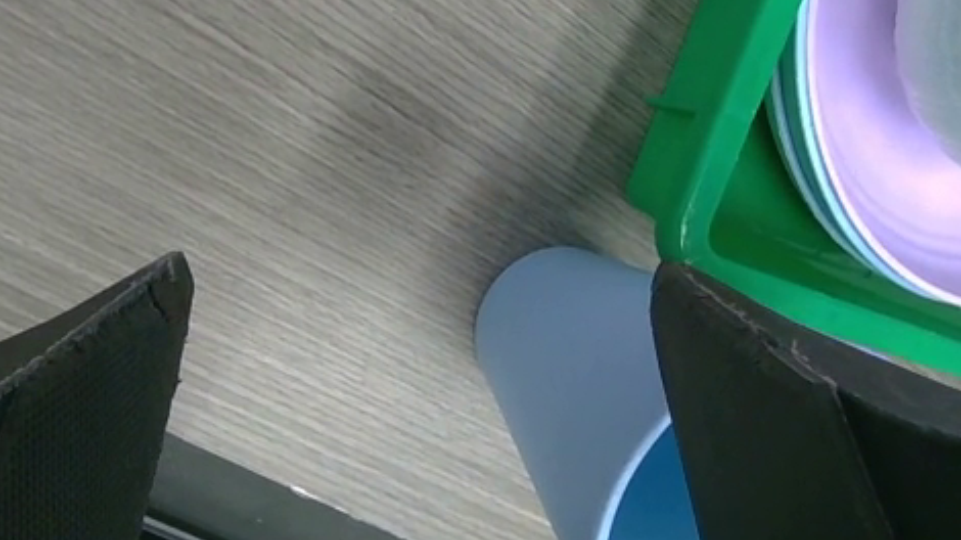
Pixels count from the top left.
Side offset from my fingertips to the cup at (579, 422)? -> 0.033 m right.
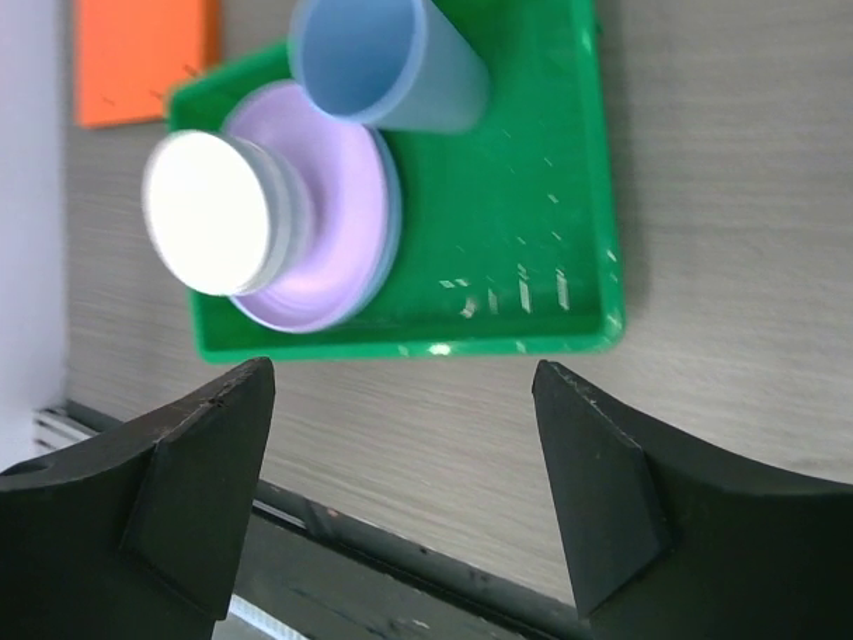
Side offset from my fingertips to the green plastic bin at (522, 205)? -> 0.080 m right.
